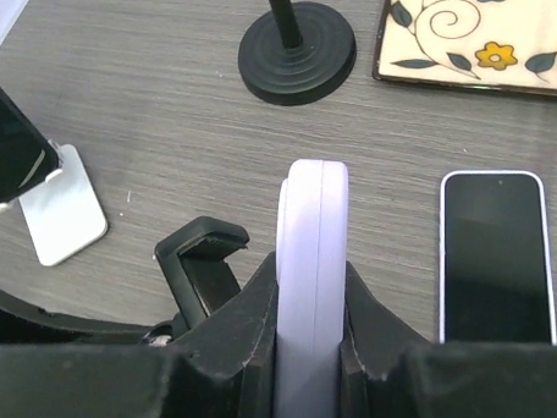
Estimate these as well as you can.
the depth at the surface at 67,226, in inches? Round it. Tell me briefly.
From where the picture was taken, the surface at 67,226 is about 17 in away.
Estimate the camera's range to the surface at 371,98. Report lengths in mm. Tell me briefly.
Relative to the camera, the surface at 371,98 sits at a depth of 418 mm.
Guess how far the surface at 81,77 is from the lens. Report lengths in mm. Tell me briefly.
The distance from the camera to the surface at 81,77 is 515 mm.
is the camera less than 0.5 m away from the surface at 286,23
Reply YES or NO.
YES.
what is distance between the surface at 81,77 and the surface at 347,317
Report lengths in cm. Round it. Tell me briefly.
The Euclidean distance from the surface at 81,77 to the surface at 347,317 measures 50 cm.
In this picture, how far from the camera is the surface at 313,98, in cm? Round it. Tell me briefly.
The depth of the surface at 313,98 is 43 cm.
